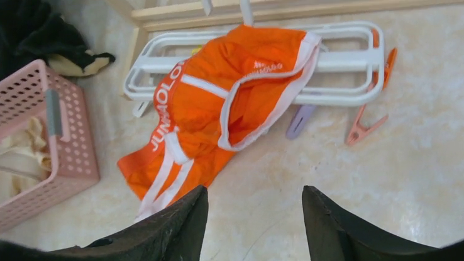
Give an estimate of the overall length of the orange cloth located at [227, 91]. (in mm) Just the number.
Answer:
315
Taking depth into account, what's the distance between the pink basket located at [36, 94] and the orange cloth located at [227, 91]? (in mm) Just the number.
Answer:
385
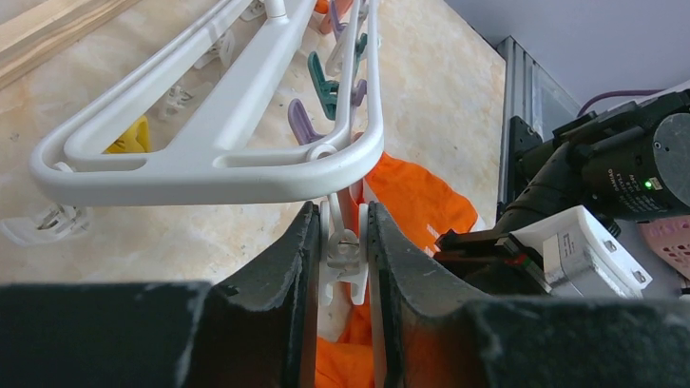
Taking depth into account, what's the distance between the orange cloth located at [429, 209] and the white clothespin located at [62, 221]? (in mm) Just the number.
Answer:
318
